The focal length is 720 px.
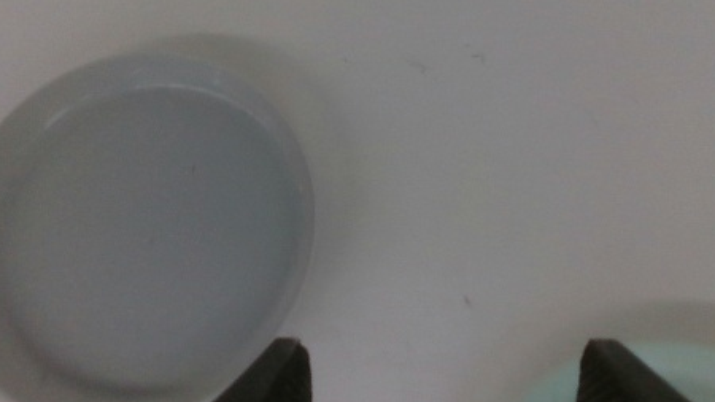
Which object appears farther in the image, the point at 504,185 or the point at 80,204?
the point at 80,204

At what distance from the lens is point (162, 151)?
38.7 centimetres

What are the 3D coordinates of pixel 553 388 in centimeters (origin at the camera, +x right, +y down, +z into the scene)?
(8.9, 8.5, 32.1)

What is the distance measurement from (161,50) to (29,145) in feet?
0.28

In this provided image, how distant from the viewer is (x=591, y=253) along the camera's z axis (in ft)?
1.11

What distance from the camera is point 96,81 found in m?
0.40

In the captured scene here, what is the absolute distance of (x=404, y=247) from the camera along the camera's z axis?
1.156ft

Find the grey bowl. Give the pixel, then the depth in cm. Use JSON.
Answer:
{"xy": [134, 221], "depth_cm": 37.7}

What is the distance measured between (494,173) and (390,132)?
0.192ft

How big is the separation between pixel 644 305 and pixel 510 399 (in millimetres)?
76

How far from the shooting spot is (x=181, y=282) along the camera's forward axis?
0.36 m

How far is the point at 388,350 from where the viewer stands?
0.34 metres

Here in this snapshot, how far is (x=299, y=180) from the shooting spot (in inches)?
14.62

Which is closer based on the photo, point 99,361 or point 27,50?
point 99,361

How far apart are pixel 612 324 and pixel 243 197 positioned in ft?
0.63

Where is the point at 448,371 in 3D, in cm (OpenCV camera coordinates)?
(4.2, 7.9, 33.1)

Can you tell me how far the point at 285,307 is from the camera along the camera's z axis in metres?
0.35

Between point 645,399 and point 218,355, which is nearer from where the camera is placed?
point 645,399
